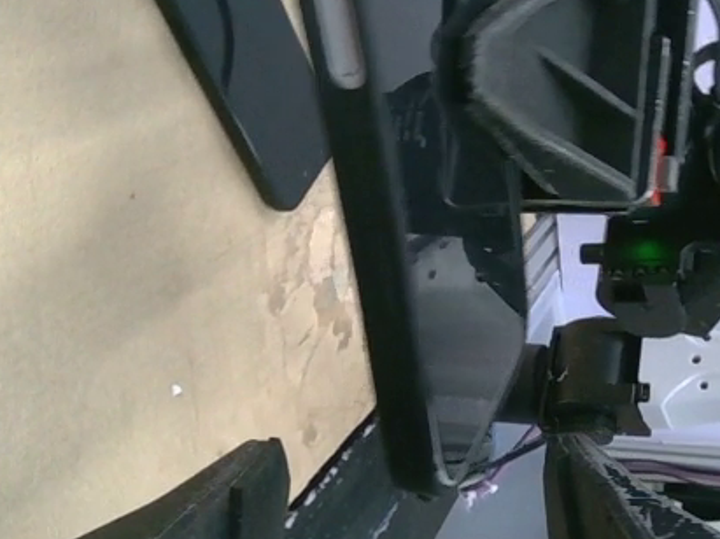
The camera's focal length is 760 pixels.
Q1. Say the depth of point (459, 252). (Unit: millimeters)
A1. Looks like 154 millimeters.

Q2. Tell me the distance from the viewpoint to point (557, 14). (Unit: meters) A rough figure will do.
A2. I'd estimate 0.19 meters.

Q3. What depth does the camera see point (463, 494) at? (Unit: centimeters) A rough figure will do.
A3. Looks like 58 centimeters.

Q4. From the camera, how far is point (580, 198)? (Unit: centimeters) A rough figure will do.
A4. Roughly 20 centimeters.

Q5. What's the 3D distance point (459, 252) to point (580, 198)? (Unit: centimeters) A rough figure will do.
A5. Around 6 centimeters.

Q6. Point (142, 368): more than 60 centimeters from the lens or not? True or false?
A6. False.

